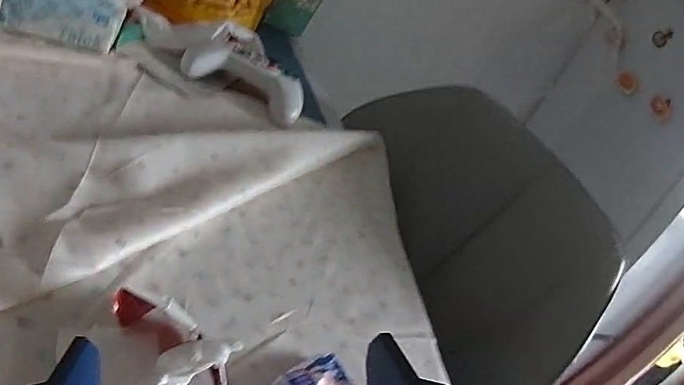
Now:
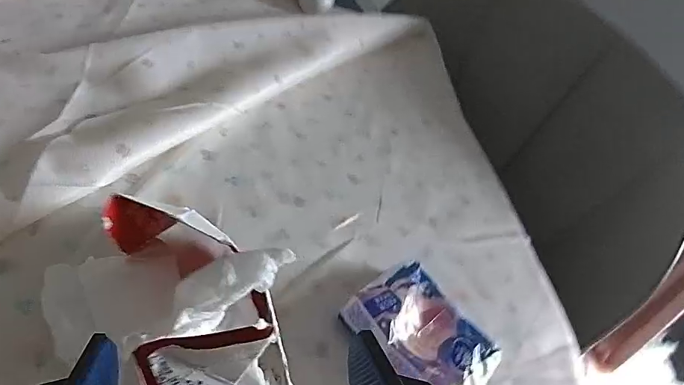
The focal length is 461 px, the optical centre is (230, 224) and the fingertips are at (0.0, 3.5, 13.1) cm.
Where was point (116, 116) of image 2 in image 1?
[114, 209]
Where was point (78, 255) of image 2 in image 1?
[83, 322]
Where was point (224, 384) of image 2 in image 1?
out of view
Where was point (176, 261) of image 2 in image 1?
[157, 337]
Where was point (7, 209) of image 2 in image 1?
[32, 280]
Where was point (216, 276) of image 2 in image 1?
[187, 353]
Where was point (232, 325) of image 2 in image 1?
out of view
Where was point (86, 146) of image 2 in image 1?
[91, 235]
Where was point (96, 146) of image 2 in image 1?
[99, 236]
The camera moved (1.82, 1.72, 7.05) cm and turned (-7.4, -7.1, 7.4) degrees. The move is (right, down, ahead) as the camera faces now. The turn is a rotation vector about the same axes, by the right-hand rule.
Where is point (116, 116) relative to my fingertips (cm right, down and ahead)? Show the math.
Match in image 1: (114, 209)
Lens distortion: small
Without the rotation = (114, 209) rotated by (7.4, 7.1, -7.4) degrees = (167, 161)
Disparity in x = 167 - 116 = 51 px
Pixels from centre = 167 - 230 = -63 px
Depth = (focal length · move right - pixels from centre · move ahead) / disparity = (461 · 1.82 - (-63) · 7.05) / 51 = (839.02 - (-444.15)) / 51 = 1283.17 / 51 = 25.2 cm
Right of the camera ≈ -6.4 cm
Down from the camera ≈ -6.1 cm
From the fingertips = (right, down, depth) - fingertips = (-6.4, -6.1, 25.2) - (0.0, 3.5, 13.1) = (-6.4, -9.6, 12.1) cm
If I closed now, would that point be between the fingertips? no
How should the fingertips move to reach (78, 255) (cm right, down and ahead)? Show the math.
Match in image 1: (83, 322)
Lens distortion: small
Without the rotation = (83, 322) rotated by (7.4, 7.1, -7.4) degrees = (155, 273)
Disparity in x = 155 - 78 = 77 px
Pixels from centre = 155 - 230 = -75 px
Depth = (focal length · move right - pixels from centre · move ahead) / disparity = (461 · 1.82 - (-75) · 7.05) / 77 = (839.02 - (-528.75)) / 77 = 1367.77 / 77 = 17.8 cm
Right of the camera ≈ -6.1 cm
Down from the camera ≈ 1.2 cm
From the fingertips = (right, down, depth) - fingertips = (-6.1, 1.2, 17.8) - (0.0, 3.5, 13.1) = (-6.1, -2.3, 4.7) cm
If I closed now, would that point be between the fingertips? no
